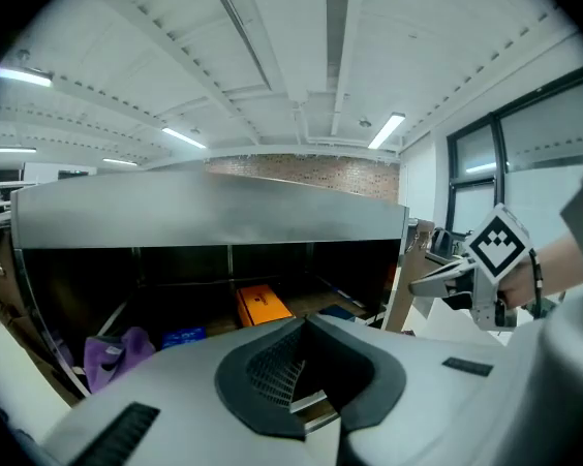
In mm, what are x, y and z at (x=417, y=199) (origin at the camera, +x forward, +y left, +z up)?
(2536, -2470, 695)

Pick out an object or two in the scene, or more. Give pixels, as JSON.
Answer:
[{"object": "purple cloth", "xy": [110, 350]}]

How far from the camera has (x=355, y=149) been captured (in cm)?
325.7

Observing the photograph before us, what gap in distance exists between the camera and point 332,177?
3.447 metres

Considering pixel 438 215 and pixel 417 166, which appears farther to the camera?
pixel 417 166

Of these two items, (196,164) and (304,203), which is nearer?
(304,203)

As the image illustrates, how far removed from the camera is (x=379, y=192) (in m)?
3.332

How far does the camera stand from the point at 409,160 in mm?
2746

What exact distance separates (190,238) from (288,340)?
5.41 inches

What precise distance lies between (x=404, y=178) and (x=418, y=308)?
293.0 cm

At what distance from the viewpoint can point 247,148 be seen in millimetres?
3550

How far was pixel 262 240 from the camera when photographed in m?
0.183

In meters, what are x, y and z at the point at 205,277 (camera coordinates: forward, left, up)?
(0.561, 0.341, -0.170)

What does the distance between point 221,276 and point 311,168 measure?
3419 millimetres

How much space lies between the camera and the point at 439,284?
15.8 centimetres

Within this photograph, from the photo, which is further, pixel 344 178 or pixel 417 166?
pixel 344 178

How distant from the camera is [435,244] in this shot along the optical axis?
4.928 ft

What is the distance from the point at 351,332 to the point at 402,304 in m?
0.612
